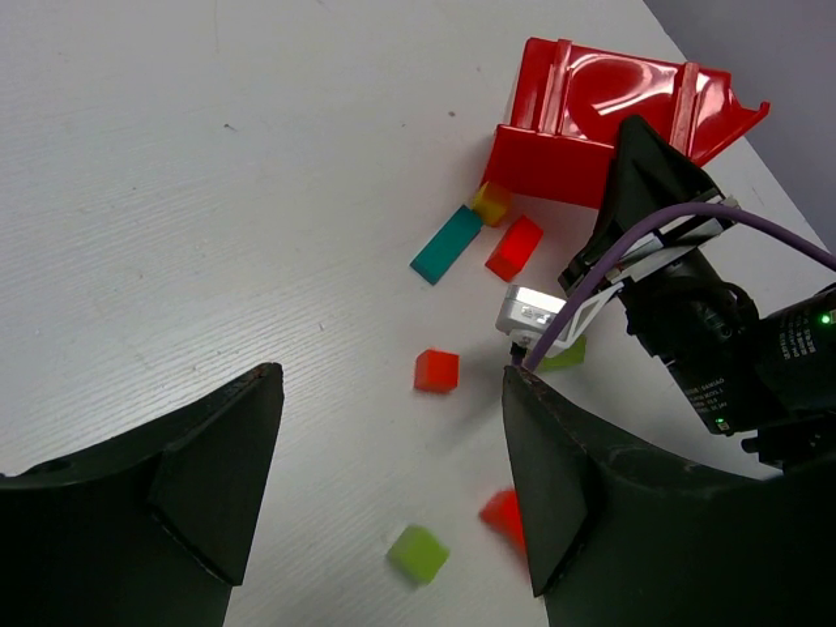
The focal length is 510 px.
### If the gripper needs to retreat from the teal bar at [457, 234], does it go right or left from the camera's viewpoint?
left

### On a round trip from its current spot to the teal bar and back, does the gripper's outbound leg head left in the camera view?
no

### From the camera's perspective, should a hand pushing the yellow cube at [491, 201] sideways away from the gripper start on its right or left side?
left

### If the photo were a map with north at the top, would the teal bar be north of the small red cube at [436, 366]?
yes

